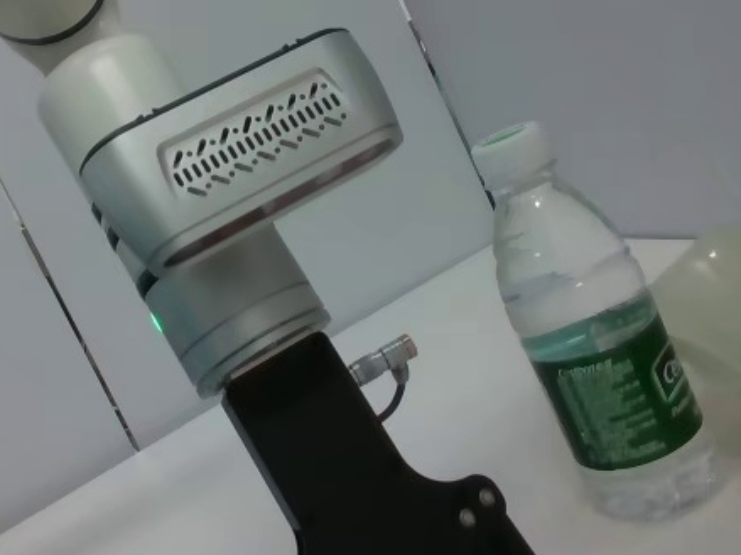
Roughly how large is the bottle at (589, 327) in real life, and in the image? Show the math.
Real span: about 18.0 cm
Opposite edges: (501, 132), (675, 515)
Apparent span = sqrt((675 - 501)^2 + (515 - 132)^2) = 421 px
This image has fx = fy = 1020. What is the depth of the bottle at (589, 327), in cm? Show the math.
Depth = focal length * real span / apparent span = 1020 * 18.0 / 421 = 43.6 cm
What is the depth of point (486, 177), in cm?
44.5
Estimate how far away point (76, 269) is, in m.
0.866
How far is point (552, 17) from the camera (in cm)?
78.3
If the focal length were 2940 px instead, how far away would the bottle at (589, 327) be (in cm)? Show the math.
Depth = focal length * real span / apparent span = 2940 * 18.0 / 421 = 125.7 cm
